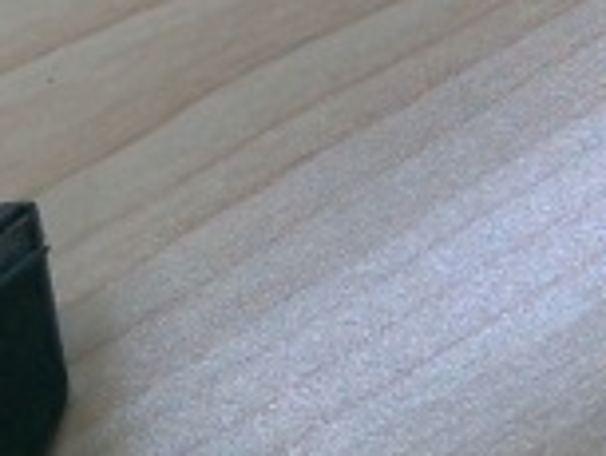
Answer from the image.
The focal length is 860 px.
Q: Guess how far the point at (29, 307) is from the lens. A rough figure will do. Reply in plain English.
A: 3 inches, roughly.
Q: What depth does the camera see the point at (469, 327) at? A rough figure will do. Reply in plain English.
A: That's 4 inches.
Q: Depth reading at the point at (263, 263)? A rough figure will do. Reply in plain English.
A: Roughly 4 inches.
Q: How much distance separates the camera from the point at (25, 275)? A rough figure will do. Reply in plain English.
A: The point at (25, 275) sits about 3 inches away.
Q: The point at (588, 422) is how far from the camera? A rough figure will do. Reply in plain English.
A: 4 inches.
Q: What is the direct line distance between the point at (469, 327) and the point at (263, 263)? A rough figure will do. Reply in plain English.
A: Around 1 inch.
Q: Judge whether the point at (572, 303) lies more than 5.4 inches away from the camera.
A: nope
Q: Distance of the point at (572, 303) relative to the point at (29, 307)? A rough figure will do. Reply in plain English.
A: Around 2 inches, point to point.
